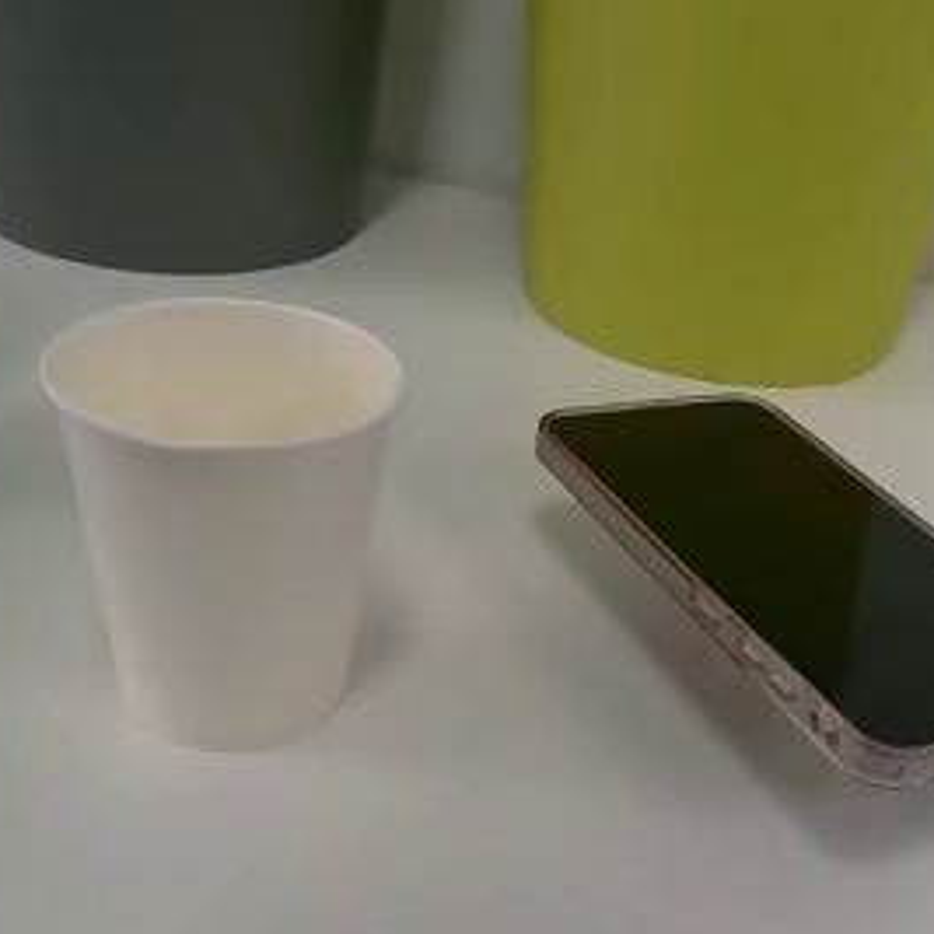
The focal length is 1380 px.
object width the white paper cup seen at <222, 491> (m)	0.059
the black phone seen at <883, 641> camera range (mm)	318
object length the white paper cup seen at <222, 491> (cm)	9.9
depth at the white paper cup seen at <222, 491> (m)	0.262
